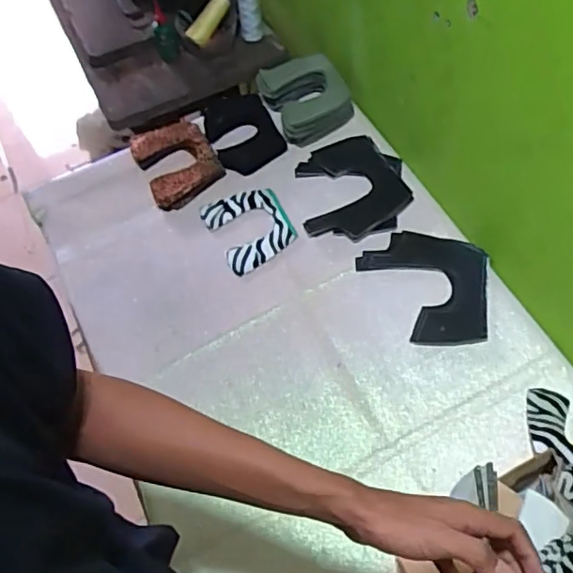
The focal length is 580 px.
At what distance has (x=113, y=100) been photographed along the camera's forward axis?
1.127 metres

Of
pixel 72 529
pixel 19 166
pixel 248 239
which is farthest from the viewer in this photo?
pixel 19 166

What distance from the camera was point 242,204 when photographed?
38.15 inches

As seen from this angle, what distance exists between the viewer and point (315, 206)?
3.121 ft

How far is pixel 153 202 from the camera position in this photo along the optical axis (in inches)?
38.34

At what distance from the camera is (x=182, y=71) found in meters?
1.167

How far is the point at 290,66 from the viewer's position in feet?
3.401

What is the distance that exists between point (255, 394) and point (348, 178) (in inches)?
16.00

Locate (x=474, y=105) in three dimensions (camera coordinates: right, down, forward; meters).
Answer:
(0.266, -0.255, 0.820)

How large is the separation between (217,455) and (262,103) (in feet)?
2.445

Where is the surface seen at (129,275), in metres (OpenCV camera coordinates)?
(-0.248, -0.017, 0.917)

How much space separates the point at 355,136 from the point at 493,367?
1.503 ft

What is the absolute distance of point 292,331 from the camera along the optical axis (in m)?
0.862

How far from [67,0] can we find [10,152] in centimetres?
90.1

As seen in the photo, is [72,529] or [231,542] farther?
[231,542]

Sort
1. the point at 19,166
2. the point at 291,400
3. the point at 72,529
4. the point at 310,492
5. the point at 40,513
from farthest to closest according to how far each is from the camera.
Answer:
the point at 19,166 > the point at 291,400 > the point at 310,492 > the point at 72,529 > the point at 40,513

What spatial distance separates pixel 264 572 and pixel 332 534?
0.094 meters

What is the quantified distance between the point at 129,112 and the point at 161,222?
302 mm

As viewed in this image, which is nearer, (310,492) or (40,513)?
(40,513)

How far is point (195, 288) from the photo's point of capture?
900 millimetres

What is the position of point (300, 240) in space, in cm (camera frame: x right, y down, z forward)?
(2.2, -7.3, 93.2)

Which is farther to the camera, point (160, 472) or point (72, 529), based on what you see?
point (160, 472)

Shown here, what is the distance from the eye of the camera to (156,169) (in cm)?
100.2
